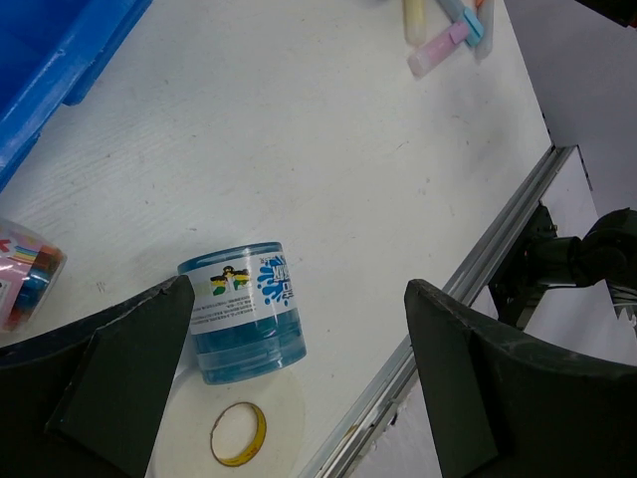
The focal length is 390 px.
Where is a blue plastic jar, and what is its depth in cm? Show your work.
Pixel: (246, 331)
Opposite edges: (228, 249), (256, 375)
Span in the image = sqrt((256 - 228)^2 + (375 - 249)^2) = 129 px
Physical span ≈ 7.0 cm
Distance from the camera = focal length * physical span / span in the image = 390 * 7.0 / 129 = 21.2 cm
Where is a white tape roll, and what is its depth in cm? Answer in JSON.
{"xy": [182, 453], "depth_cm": 24.0}
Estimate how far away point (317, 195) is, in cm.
32.8
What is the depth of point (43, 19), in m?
0.214
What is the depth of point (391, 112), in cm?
39.3
